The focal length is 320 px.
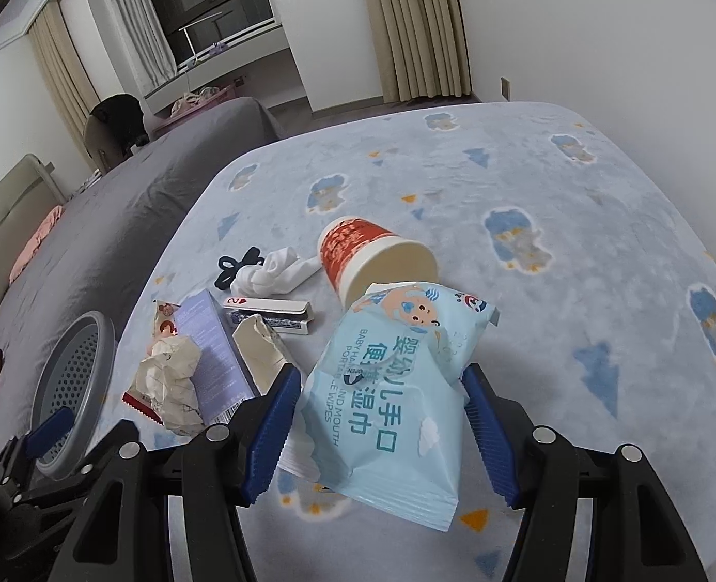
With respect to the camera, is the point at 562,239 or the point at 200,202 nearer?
the point at 562,239

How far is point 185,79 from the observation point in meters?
1.829

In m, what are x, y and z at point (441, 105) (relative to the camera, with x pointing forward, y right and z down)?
(1.585, 0.471, -1.093)

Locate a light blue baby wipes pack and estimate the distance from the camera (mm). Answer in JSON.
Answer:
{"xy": [399, 391], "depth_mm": 94}

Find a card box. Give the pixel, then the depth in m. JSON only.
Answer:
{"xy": [270, 310], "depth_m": 0.247}

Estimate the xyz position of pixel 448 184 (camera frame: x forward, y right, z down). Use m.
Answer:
(0.329, 0.099, -0.119)

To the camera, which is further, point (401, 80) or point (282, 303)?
point (401, 80)

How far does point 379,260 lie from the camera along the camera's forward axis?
190 millimetres

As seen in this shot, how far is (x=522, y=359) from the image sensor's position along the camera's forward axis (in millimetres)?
188

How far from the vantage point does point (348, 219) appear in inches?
9.56

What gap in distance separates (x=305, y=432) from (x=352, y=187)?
32.5cm

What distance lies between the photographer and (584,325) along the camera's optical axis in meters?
0.186

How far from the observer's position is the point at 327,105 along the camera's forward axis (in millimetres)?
1882

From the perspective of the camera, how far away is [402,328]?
11.4 centimetres

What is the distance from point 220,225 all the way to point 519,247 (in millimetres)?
373

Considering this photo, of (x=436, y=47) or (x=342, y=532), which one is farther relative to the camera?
(x=436, y=47)

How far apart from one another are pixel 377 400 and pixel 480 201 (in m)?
0.266

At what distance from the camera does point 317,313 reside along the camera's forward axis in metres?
0.261

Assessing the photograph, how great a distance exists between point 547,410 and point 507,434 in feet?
0.407
